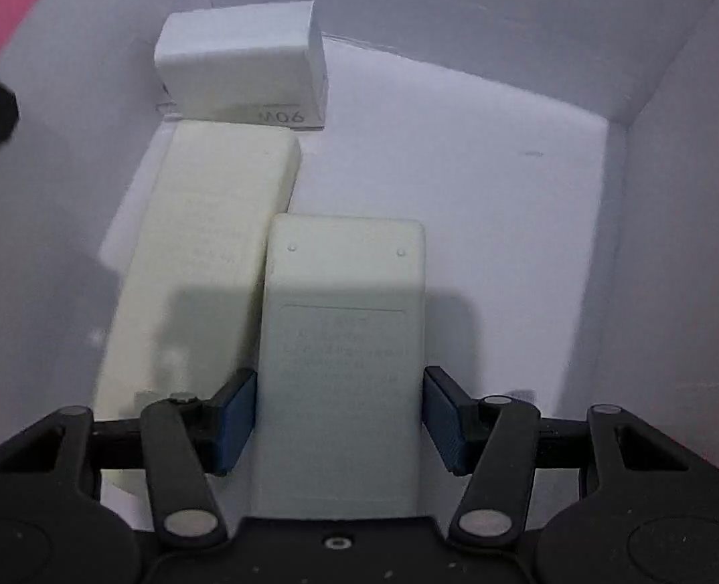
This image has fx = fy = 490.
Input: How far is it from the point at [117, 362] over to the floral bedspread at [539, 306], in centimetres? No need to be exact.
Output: no floral bedspread in this image
Input: what depth is the point at [439, 3] at
I need it in centimetres. No need to be exact.
Output: about 16 centimetres
Input: Checking: how far is the point at [4, 280] from the pale grey-white flat block at [344, 340], in centimetres? No need to be exact.
Output: about 12 centimetres
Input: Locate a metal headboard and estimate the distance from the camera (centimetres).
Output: not in the image
Input: dist the cream flat block at [203, 239] to the point at [519, 195], in centimetres? No need to be exact.
Output: about 12 centimetres
